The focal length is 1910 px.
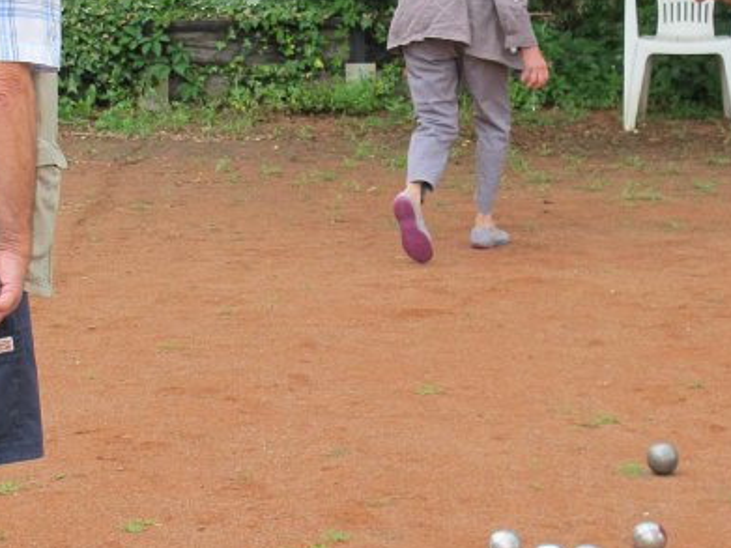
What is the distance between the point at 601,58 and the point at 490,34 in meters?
4.72

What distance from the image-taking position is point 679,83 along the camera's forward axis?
12.6 metres

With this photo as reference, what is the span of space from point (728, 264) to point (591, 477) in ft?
9.69

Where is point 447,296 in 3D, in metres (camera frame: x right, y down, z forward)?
(0.33, 0.09, 7.68)

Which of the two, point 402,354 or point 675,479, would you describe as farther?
point 402,354

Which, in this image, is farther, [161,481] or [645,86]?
[645,86]

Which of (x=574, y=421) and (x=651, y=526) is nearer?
(x=651, y=526)

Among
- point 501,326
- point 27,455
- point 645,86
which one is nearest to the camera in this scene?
point 27,455

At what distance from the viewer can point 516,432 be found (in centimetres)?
590

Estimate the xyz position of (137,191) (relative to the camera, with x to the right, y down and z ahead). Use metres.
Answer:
(-1.20, -0.43, 10.05)

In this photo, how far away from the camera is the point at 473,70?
27.4 feet

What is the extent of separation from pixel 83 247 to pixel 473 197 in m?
2.23

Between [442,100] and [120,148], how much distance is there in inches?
136

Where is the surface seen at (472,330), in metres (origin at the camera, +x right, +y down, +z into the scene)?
(0.40, 0.21, 7.14)

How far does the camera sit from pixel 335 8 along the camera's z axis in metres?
12.6

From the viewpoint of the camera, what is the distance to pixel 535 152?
36.5ft

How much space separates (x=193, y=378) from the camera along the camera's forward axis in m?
6.53

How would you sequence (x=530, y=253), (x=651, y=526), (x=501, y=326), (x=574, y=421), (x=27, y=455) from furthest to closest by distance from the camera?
(x=530, y=253)
(x=501, y=326)
(x=574, y=421)
(x=651, y=526)
(x=27, y=455)

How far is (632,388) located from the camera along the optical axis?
638cm

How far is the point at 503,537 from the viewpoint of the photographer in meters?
4.76

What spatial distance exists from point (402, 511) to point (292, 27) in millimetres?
7712

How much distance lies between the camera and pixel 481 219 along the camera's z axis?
338 inches

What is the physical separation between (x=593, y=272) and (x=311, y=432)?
8.23 feet
